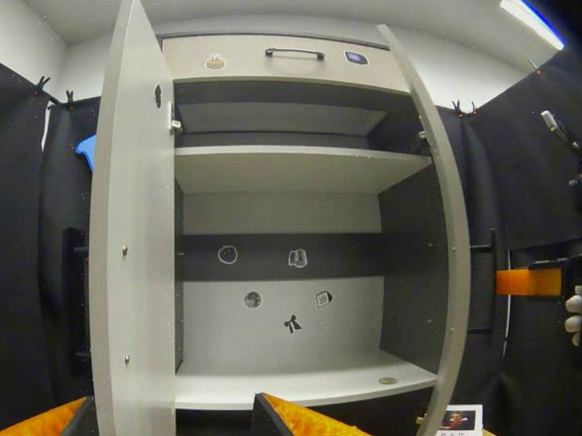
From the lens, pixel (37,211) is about 77 centimetres away.
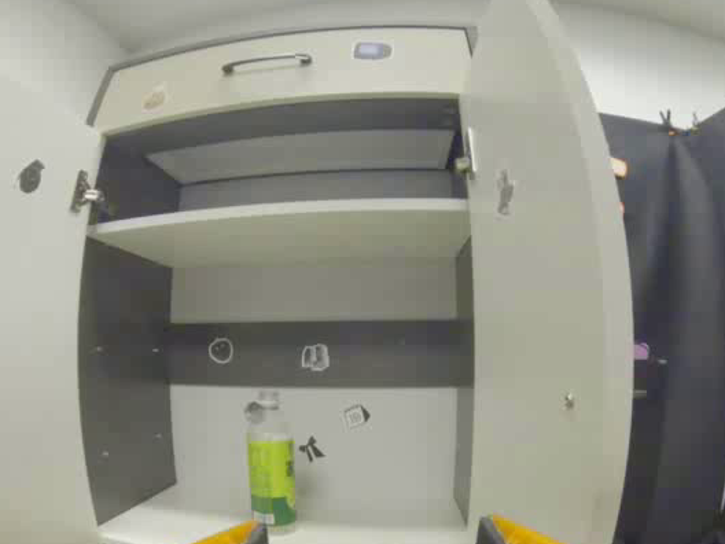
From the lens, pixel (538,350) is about 25 centimetres away.
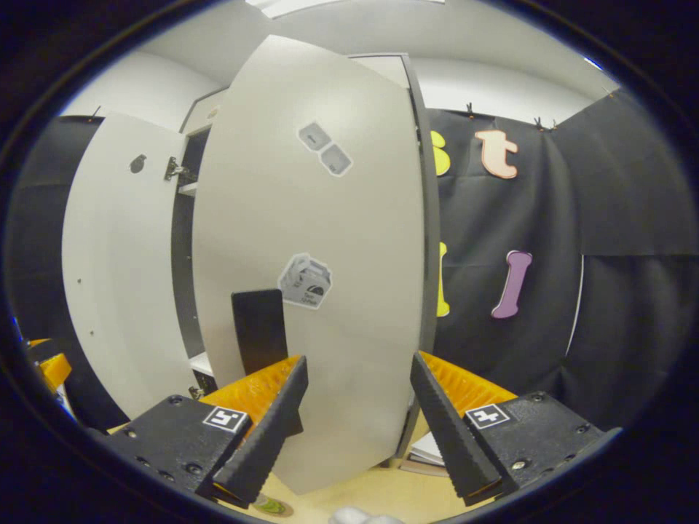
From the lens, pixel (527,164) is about 68 centimetres away.
